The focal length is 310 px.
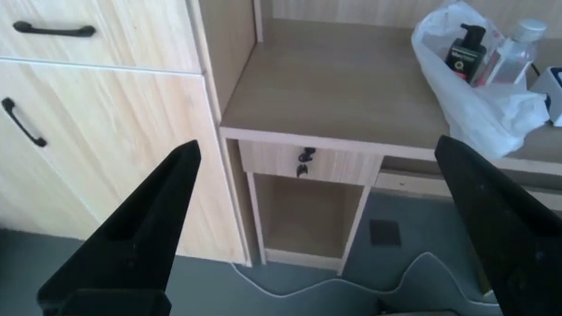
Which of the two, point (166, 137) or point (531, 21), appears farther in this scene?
point (166, 137)

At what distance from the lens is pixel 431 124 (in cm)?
54.5

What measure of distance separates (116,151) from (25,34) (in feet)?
0.78

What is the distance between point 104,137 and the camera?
592 millimetres

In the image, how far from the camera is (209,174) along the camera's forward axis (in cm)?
63.3

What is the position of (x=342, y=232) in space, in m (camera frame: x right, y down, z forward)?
(0.189, 0.228, 0.927)

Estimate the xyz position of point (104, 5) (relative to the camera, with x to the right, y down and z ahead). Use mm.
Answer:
(-234, -203, 409)

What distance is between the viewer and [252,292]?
940mm

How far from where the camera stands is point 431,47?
1.937 ft

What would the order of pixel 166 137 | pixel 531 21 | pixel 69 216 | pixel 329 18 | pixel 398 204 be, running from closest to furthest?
pixel 531 21
pixel 166 137
pixel 329 18
pixel 69 216
pixel 398 204

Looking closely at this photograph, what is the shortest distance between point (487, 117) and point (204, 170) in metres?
0.51

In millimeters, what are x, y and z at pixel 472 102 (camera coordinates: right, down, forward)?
(305, -88, 477)

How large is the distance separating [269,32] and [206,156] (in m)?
0.36

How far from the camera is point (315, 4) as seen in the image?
752 millimetres

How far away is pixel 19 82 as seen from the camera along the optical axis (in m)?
0.52

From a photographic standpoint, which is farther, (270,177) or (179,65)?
(270,177)

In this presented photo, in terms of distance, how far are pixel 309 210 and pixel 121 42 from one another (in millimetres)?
731

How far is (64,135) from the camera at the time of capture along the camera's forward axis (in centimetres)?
60.3

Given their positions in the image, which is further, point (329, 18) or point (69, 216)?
point (69, 216)

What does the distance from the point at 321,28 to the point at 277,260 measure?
0.70m

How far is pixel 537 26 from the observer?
422mm

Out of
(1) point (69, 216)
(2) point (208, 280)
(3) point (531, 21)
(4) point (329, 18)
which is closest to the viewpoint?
(3) point (531, 21)

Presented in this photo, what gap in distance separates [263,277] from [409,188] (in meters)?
0.58
